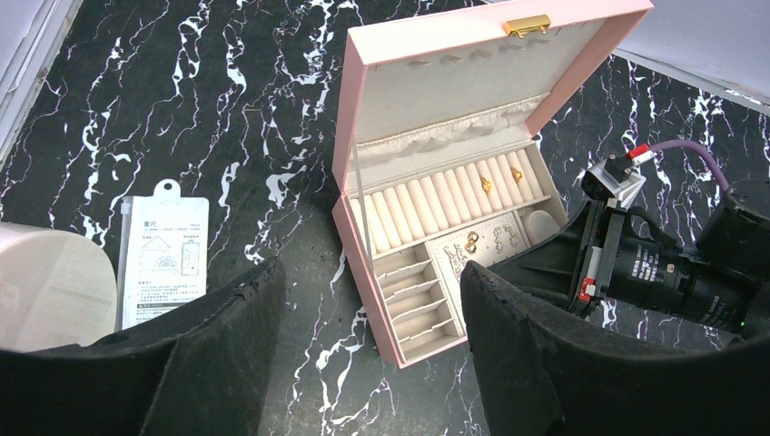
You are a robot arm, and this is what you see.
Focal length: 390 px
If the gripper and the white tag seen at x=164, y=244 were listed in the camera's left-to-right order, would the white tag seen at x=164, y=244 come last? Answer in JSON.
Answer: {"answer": "no"}
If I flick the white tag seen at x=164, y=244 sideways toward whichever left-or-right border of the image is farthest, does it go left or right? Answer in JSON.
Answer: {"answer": "right"}
